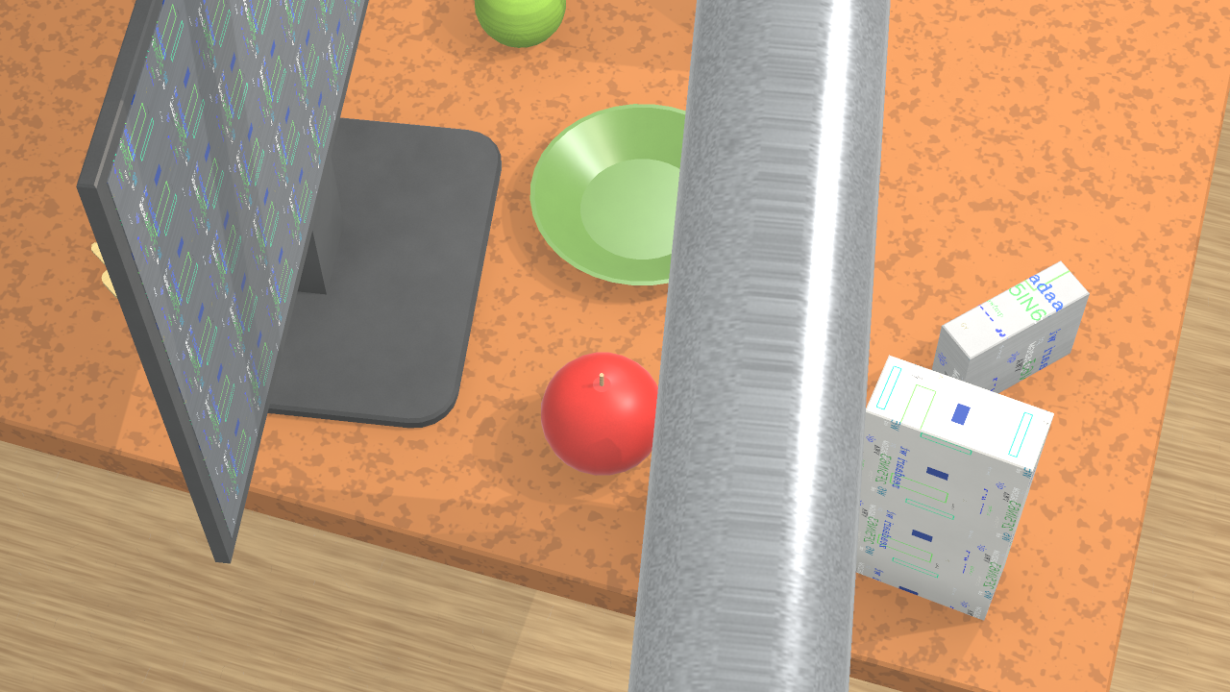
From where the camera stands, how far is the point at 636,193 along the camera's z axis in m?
1.357

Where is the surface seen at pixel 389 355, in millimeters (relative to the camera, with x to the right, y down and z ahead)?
(-135, 5, 1287)

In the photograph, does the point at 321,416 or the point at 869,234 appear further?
the point at 321,416

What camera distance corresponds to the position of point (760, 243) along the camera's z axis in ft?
1.617

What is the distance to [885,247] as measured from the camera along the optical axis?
1338 millimetres

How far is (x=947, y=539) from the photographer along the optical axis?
1.144 m

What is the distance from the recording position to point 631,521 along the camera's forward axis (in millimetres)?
1237

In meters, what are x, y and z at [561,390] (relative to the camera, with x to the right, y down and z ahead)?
(-0.030, 0.025, 1.215)

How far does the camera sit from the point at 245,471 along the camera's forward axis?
1108 mm

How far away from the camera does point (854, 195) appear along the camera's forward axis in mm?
506

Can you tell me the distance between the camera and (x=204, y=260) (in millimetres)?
988

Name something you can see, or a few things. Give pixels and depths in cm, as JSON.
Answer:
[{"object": "plate", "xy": [612, 192], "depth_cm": 135.8}]

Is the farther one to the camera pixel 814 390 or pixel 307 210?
pixel 307 210

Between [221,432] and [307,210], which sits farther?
[307,210]

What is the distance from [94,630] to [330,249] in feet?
3.059

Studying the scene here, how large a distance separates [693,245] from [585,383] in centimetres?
71.0

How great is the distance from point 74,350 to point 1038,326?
0.577 meters

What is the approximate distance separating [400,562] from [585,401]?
3.207 feet
